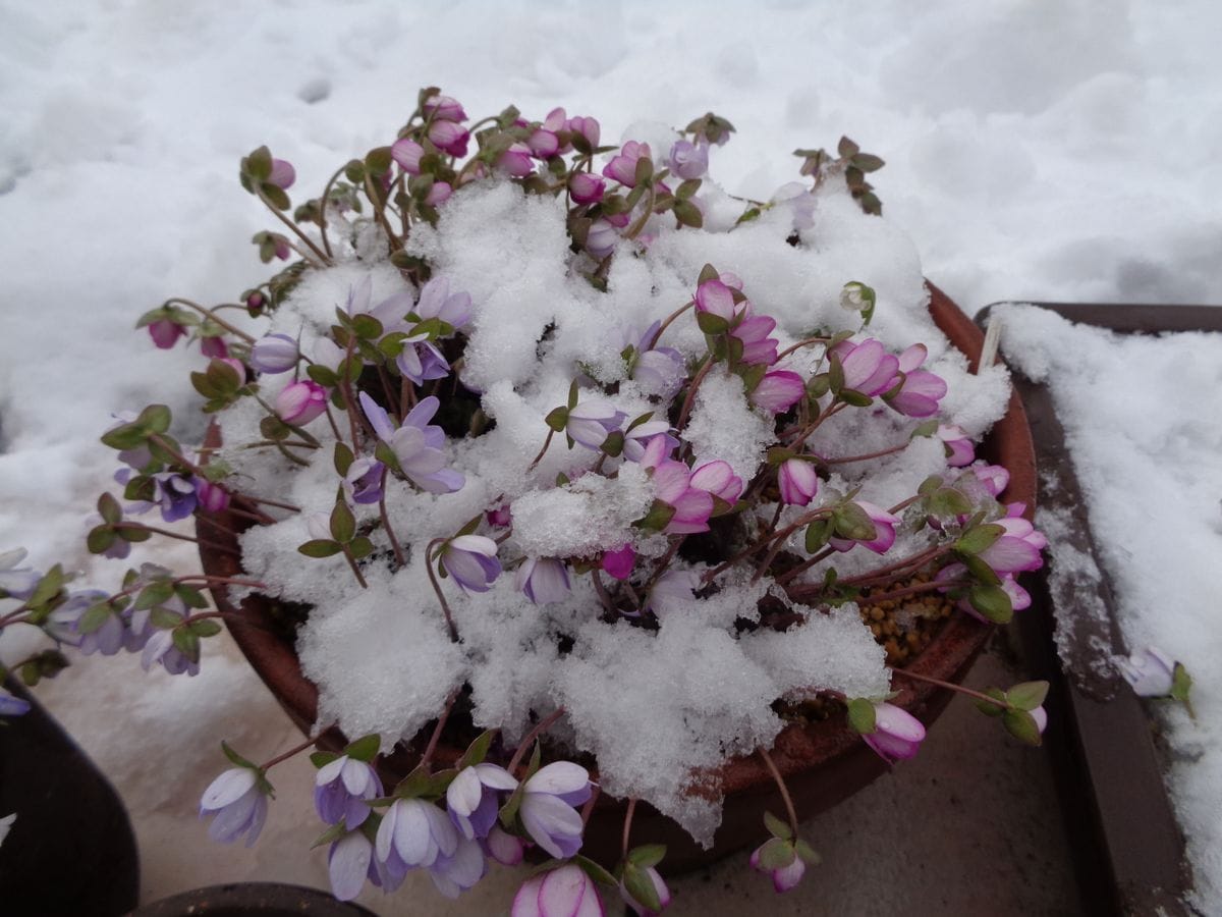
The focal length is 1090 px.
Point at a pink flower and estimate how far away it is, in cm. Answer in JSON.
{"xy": [917, 385], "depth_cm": 27.1}
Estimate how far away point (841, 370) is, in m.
0.254
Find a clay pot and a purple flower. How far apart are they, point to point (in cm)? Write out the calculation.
Clay pot: at (744, 780), depth ≈ 25.5 cm
Purple flower: at (415, 444), depth ≈ 23.5 cm
Difference in the image plane ≈ 10.8 cm
Depth difference = 25.5 − 23.5 = 2.0 cm
Straight-line distance = √(difference in the image plane² + depth difference²) = √(10.8² + 2.0²) = 11.0 cm
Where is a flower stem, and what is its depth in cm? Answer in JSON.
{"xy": [781, 788], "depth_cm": 24.8}
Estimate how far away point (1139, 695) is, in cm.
33.6
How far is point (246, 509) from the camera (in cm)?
31.2
